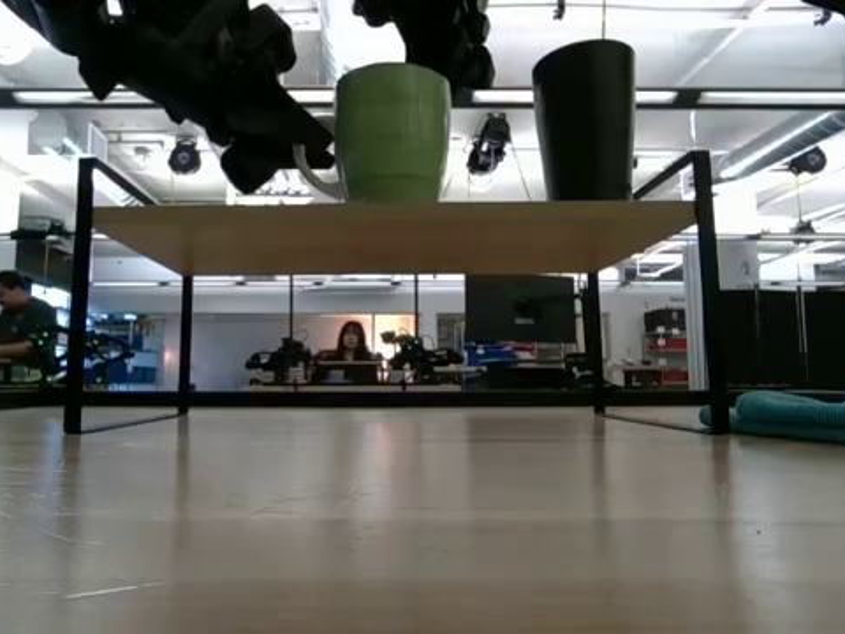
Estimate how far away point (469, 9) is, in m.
0.445
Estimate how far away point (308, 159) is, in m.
0.457
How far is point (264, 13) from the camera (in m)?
0.459
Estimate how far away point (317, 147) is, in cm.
46.0
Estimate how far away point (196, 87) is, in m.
0.438
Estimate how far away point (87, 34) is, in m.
0.468
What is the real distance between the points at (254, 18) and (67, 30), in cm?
17.2
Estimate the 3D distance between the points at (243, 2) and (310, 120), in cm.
8.8
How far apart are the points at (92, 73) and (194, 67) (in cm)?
13.5
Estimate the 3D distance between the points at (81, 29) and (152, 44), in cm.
6.6
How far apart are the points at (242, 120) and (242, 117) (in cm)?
0.4
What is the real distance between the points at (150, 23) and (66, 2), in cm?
6.0
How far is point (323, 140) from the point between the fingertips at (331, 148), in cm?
1.7
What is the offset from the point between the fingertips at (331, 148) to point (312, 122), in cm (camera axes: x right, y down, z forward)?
-1.4, -1.5, -1.6
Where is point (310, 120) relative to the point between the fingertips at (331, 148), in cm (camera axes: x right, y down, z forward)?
-1.5, -1.6, -1.6
